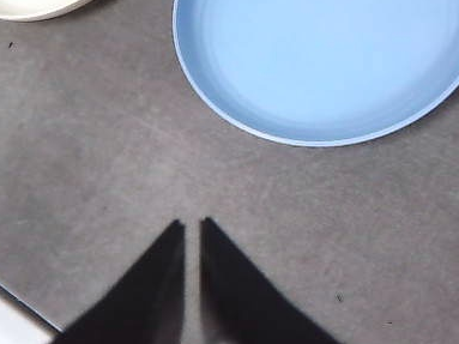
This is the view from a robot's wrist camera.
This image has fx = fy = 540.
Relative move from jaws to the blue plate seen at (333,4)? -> 97 mm to the right, 4 mm up and 265 mm forward.
